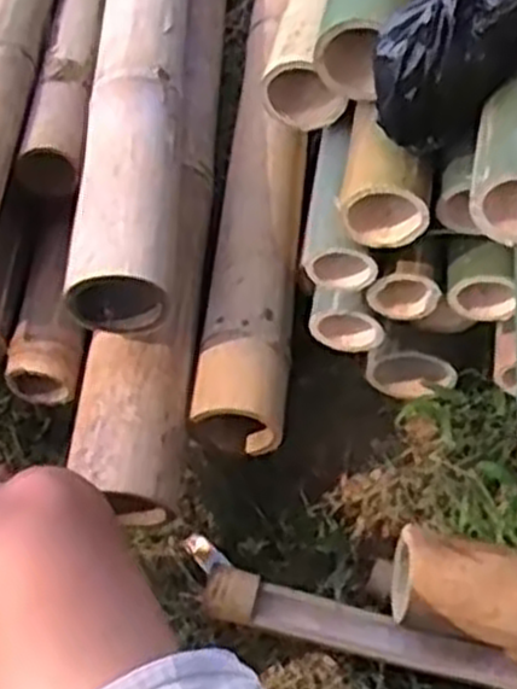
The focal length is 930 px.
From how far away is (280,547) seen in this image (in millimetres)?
859

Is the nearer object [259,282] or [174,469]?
[174,469]

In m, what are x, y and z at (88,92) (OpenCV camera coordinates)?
(-0.160, -0.238, 0.859)

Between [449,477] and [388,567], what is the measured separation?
0.327ft

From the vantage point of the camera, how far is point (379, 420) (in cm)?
90.2

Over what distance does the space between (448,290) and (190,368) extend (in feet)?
0.753

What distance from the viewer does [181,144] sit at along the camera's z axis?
2.704 feet

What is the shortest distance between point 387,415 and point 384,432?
17 mm

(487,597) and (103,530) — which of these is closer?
(103,530)

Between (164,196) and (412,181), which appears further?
(164,196)

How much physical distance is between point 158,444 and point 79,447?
0.063 m

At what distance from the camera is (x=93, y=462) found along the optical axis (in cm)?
72.0

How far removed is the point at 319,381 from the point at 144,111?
302 mm

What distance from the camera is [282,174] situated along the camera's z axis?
87.8 cm

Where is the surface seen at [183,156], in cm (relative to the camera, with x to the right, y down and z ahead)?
(-6.8, -17.0, 82.5)

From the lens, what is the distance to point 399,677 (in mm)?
793

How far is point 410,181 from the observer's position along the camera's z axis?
62.4cm

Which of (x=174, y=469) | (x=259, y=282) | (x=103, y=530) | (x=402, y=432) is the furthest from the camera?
(x=402, y=432)

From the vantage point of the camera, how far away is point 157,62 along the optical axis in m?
0.819

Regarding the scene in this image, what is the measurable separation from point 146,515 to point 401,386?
0.274 meters

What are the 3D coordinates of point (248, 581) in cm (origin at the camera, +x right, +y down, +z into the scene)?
(-0.8, 19.2, 78.4)

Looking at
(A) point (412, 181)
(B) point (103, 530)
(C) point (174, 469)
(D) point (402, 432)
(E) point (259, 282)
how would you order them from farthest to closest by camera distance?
(D) point (402, 432) → (E) point (259, 282) → (C) point (174, 469) → (A) point (412, 181) → (B) point (103, 530)

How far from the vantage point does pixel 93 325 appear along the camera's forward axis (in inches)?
30.29
